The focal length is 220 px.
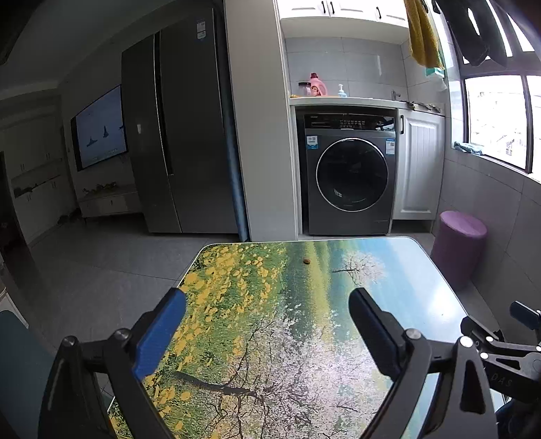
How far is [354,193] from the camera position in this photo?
4.288 ft

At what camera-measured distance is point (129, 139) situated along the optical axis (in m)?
1.388

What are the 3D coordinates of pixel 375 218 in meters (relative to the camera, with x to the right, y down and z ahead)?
(0.726, -0.014, 1.352)

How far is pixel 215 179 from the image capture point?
1.384m

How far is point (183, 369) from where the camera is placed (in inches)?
9.37

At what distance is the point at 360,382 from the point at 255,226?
1.285m

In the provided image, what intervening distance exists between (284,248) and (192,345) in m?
0.319

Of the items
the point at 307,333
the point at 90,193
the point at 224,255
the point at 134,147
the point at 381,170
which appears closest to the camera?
the point at 307,333

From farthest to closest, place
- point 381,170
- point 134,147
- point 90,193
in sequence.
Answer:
point 90,193 > point 134,147 > point 381,170

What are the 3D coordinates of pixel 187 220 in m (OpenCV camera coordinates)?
(-0.641, 0.000, 1.578)

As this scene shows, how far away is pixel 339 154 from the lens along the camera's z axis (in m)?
1.226

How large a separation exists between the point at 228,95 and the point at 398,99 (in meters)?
1.395

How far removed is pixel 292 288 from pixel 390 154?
1191mm

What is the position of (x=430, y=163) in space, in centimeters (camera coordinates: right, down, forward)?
(111.4, -40.2, 115.4)

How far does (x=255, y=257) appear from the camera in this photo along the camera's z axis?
19.80 inches

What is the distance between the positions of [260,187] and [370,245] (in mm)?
936

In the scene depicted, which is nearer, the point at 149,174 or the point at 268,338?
the point at 268,338

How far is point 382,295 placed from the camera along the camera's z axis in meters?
0.339

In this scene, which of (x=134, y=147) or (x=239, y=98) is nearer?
(x=239, y=98)

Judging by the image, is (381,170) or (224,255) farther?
(381,170)

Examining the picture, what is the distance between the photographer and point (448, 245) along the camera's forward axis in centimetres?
77.5

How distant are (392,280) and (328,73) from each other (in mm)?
1853

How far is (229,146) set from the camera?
1271 millimetres
